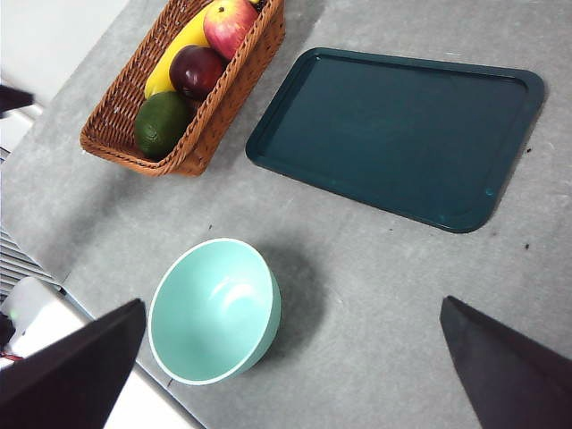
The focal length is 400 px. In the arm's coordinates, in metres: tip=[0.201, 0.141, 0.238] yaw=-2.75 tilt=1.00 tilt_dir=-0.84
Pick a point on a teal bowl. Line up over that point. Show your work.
Teal bowl: pixel (215, 306)
Spot straight below the gripper: (427, 397)
Offset right in the picture ≈ -0.180 m
Offset up in the picture ≈ 0.084 m
Picture right, in the arm's axes = (cos(yaw), sin(yaw)) = (cos(-2.75), sin(-2.75)) = (-0.924, -0.382)
Picture up, in the arm's axes = (-sin(yaw), cos(yaw)) = (0.382, -0.924)
Move = offset right × picture right + offset up × picture up = -0.180 × (-0.924, -0.382) + 0.084 × (0.382, -0.924) = (0.198, -0.009) m
Target = tip + move = (0.201, 0.141) + (0.198, -0.009) = (0.399, 0.132) m
Distance to move = √(0.198² + (-0.009)²) = 0.198 m
Lined up before moving (within 0.02 m)? 0.198 ≥ 0.02, so no
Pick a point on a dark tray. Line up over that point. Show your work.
Dark tray: pixel (416, 138)
Spot straight below the gripper: (427, 397)
Offset right in the picture ≈ 0.028 m (measured in the arm's xy plane; from this camera angle, the point appears left of the landing spot)
Offset up in the picture ≈ 0.219 m
Picture right, in the arm's axes = (cos(yaw), sin(yaw)) = (cos(-2.75), sin(-2.75)) = (-0.924, -0.382)
Picture up, in the arm's axes = (-sin(yaw), cos(yaw)) = (0.382, -0.924)
Move = offset right × picture right + offset up × picture up = 0.028 × (-0.924, -0.382) + 0.219 × (0.382, -0.924) = (0.058, -0.213) m
Target = tip + move = (0.201, 0.141) + (0.058, -0.213) = (0.259, -0.072) m
Distance to move = √(0.058² + (-0.213)²) = 0.221 m
Lined up before moving (within 0.02 m)? 0.221 ≥ 0.02, so no
